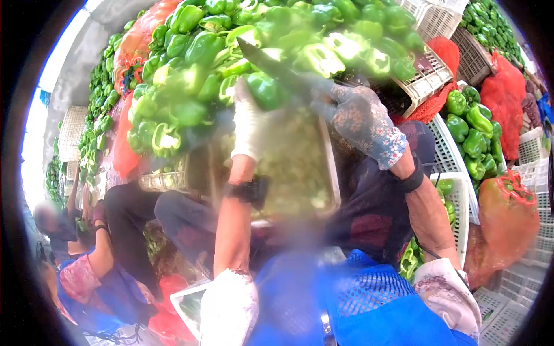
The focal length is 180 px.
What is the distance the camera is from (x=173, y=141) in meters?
0.38

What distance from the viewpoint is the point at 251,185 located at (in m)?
0.30

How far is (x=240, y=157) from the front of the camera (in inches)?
11.42

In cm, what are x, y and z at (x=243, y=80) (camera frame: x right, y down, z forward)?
(-9.9, -19.9, 31.1)

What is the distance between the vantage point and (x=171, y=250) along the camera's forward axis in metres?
0.81

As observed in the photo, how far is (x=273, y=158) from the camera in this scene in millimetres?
553

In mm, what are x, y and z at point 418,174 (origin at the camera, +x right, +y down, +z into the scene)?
(160, -6, 184)

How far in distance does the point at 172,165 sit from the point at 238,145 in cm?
31.5

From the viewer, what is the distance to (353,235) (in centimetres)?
31.4

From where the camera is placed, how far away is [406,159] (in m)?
0.19

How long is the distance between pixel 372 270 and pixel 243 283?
0.26 meters

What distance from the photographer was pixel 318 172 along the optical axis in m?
0.58

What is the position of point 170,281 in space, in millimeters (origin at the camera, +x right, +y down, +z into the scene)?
(-659, 554, 664)

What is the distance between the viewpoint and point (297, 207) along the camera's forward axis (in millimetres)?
526

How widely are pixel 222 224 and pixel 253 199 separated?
2.75 inches
